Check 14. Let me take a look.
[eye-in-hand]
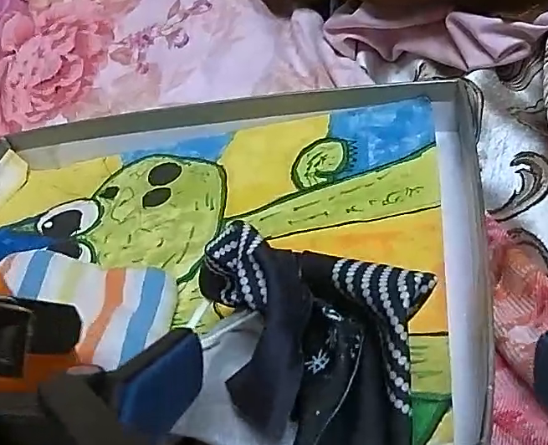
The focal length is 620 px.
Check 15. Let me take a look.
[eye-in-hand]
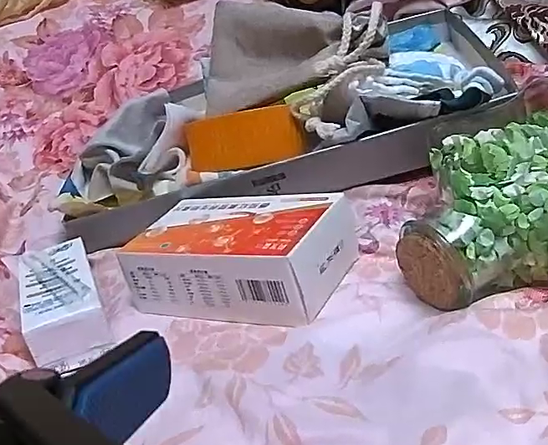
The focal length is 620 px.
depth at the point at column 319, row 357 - 304 mm
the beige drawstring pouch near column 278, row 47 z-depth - 450 mm
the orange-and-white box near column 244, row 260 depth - 334 mm
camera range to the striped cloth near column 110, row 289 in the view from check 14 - 313 mm
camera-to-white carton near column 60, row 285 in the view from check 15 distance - 384 mm
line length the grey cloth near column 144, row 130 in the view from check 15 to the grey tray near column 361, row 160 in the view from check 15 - 190 mm
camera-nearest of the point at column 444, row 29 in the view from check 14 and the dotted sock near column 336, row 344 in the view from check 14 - the dotted sock near column 336, row 344 in the view from check 14
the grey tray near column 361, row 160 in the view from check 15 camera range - 419 mm
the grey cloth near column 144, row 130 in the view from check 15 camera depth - 502 mm
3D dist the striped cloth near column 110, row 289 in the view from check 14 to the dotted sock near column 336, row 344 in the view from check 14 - 167 mm
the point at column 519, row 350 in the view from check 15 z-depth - 274 mm
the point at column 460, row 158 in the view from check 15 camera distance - 359 mm
